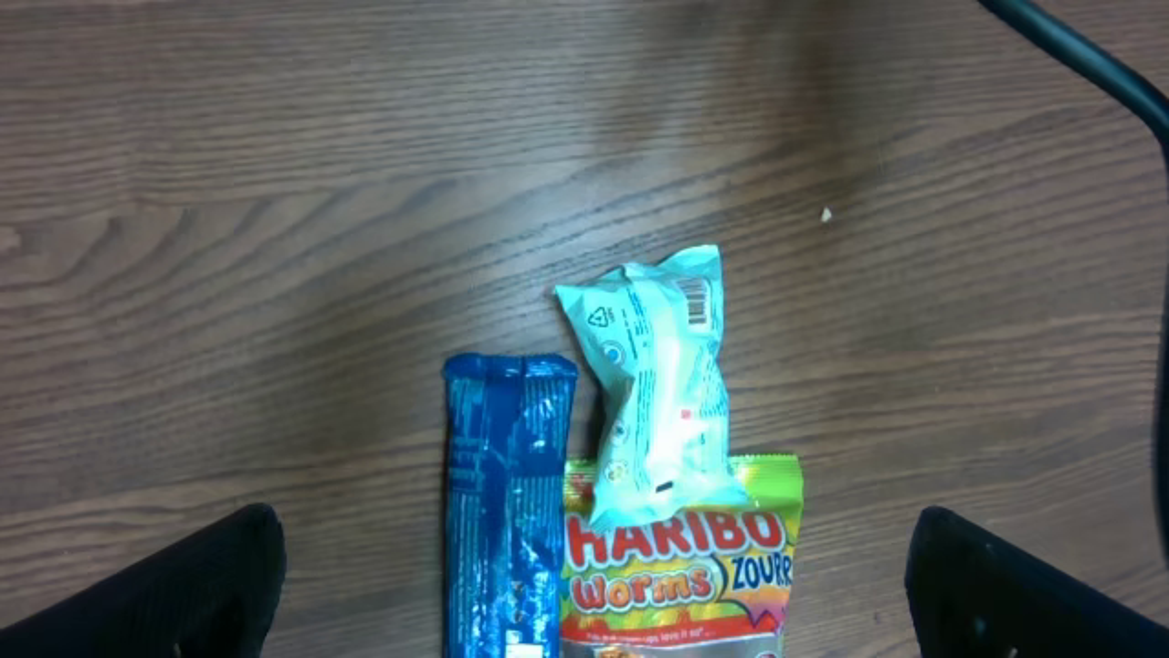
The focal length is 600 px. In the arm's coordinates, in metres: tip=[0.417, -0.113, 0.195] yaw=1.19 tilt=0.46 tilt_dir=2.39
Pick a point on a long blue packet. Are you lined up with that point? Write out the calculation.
Long blue packet: pixel (508, 392)
Going straight down, the gripper lands at: (514, 392)
Error right in the picture ≈ -0.002 m
Error up in the picture ≈ 0.000 m
Picture right, in the arm's axes = (cos(yaw), sin(yaw)) = (cos(1.19), sin(1.19)) = (0.372, 0.928)
Picture up, in the arm's axes = (-sin(yaw), cos(yaw)) = (-0.928, 0.372)
Move = error right × picture right + error up × picture up = -0.002 × (0.372, 0.928) + 0.000 × (-0.928, 0.372) = (-0.001, -0.002) m
New position = tip + move = (0.417, -0.113) + (-0.001, -0.002) = (0.416, -0.115) m
Distance to move = √((-0.001)² + (-0.002)²) = 0.002 m
Lined up (within 0.02 m)? 0.002 < 0.02, so yes
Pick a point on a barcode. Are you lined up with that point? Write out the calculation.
Barcode: pixel (691, 286)
Going straight down, the gripper lands at: (514, 392)
Error right in the picture ≈ 0.081 m
Error up in the picture ≈ 0.051 m
Picture right, in the arm's axes = (cos(yaw), sin(yaw)) = (cos(1.19), sin(1.19)) = (0.372, 0.928)
Picture up, in the arm's axes = (-sin(yaw), cos(yaw)) = (-0.928, 0.372)
Move = error right × picture right + error up × picture up = 0.081 × (0.372, 0.928) + 0.051 × (-0.928, 0.372) = (-0.017, 0.094) m
New position = tip + move = (0.417, -0.113) + (-0.017, 0.094) = (0.400, -0.019) m
Distance to move = √((-0.017)² + 0.094²) = 0.096 m
Lined up (within 0.02 m)? 0.096 ≥ 0.02, so no
